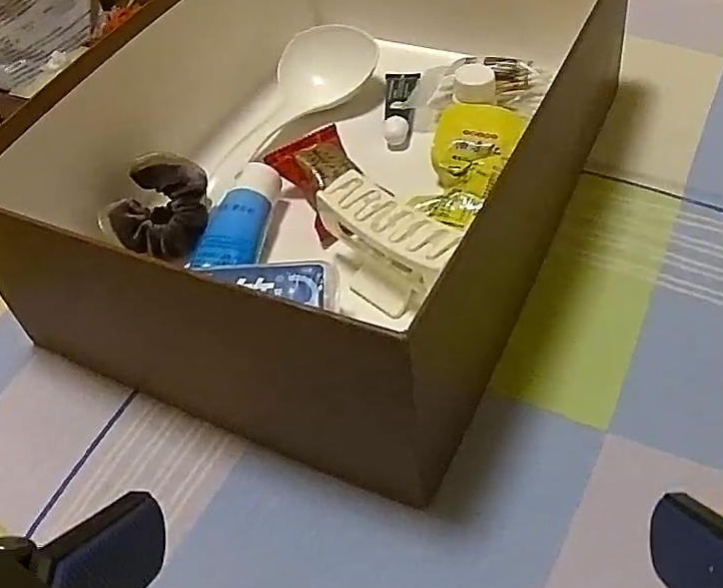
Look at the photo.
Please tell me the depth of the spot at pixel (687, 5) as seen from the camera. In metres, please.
Its depth is about 0.571 m.
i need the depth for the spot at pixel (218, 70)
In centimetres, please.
The spot at pixel (218, 70) sits about 47.8 cm away.
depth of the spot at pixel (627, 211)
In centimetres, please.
The camera is 42.2 cm from the spot at pixel (627, 211).
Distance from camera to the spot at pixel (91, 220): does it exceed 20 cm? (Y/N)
Y
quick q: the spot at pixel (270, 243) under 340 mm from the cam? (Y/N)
N
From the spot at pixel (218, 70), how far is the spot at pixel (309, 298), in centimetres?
I get 21.0 cm.
